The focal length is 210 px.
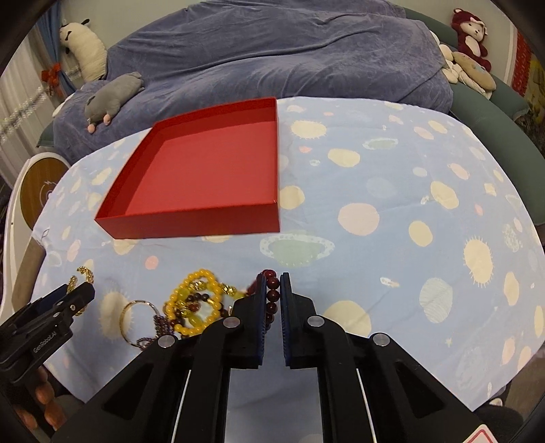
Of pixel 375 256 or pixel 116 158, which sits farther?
pixel 116 158

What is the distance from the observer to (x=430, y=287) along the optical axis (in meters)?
0.165

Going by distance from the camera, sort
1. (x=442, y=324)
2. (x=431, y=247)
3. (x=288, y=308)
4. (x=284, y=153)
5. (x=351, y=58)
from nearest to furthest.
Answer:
(x=288, y=308) → (x=442, y=324) → (x=431, y=247) → (x=284, y=153) → (x=351, y=58)

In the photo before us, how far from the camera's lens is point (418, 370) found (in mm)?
43

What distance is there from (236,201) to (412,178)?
242 mm

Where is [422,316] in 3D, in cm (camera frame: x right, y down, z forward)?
(14.1, 8.3, 15.2)

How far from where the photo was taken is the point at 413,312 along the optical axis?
0.156m

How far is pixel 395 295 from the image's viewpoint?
0.169 metres

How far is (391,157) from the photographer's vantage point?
10.66 inches

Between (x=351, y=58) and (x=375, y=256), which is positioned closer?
(x=375, y=256)

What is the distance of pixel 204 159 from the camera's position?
30.8 cm

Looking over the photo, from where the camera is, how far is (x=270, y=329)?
0.556 feet

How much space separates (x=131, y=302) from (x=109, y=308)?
0.043 metres

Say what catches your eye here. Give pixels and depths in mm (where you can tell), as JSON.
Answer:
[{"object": "empty red box", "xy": [204, 170], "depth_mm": 292}, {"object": "dark red bead bracelet", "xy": [273, 295]}]

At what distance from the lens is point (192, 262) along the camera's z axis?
213 mm

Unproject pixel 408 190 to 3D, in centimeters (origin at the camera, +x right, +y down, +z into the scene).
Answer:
(17.7, -5.1, 23.4)

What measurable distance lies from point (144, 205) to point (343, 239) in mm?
274

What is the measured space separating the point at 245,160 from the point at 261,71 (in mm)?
685
